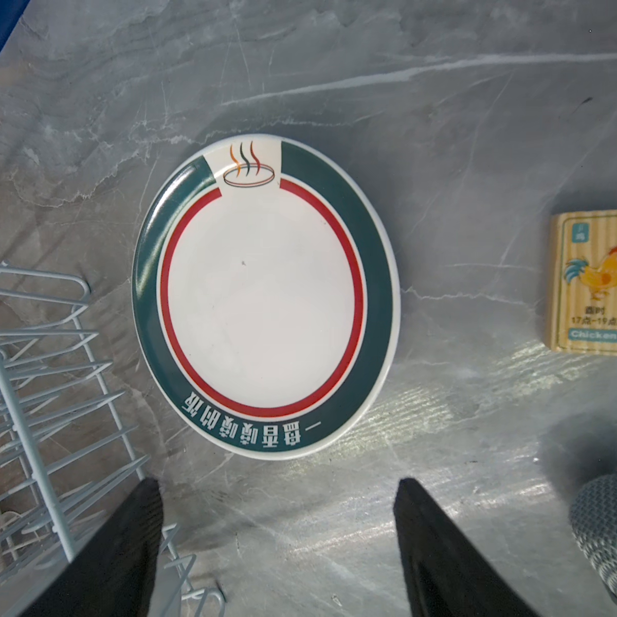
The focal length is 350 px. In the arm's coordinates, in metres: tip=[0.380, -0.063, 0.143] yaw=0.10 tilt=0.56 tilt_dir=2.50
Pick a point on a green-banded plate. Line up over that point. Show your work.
Green-banded plate: pixel (264, 298)
Spot straight below the gripper: (360, 379)
Offset right in the image ≈ -0.068 m
Offset up in the image ≈ 0.037 m
Image right, in the arm's axes = (cos(yaw), sin(yaw)) = (cos(0.10), sin(0.10)) = (0.995, 0.100)
Image up, in the arm's axes = (-sin(yaw), cos(yaw)) = (-0.100, 0.995)
Move = offset right × image right + offset up × image up = -0.068 × (0.995, 0.100) + 0.037 × (-0.100, 0.995) = (-0.071, 0.030) m
Goal = tip + move = (0.380, -0.063) + (-0.071, 0.030) = (0.309, -0.033) m
Length of the move = √((-0.071)² + 0.030²) = 0.077 m
Lined up before the move (within 0.02 m)? 0.077 ≥ 0.02, so no
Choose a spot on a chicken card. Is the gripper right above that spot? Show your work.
Chicken card: pixel (595, 283)
Spot straight below the gripper: (360, 379)
Offset right in the image ≈ 0.101 m
Offset up in the image ≈ 0.050 m
Image right, in the arm's axes = (cos(yaw), sin(yaw)) = (cos(0.10), sin(0.10)) = (0.995, 0.100)
Image up, in the arm's axes = (-sin(yaw), cos(yaw)) = (-0.100, 0.995)
Move = offset right × image right + offset up × image up = 0.101 × (0.995, 0.100) + 0.050 × (-0.100, 0.995) = (0.095, 0.060) m
Goal = tip + move = (0.380, -0.063) + (0.095, 0.060) = (0.475, -0.003) m
Length of the move = √(0.095² + 0.060²) = 0.112 m
Lined up (within 0.02 m)? 0.112 ≥ 0.02, so no
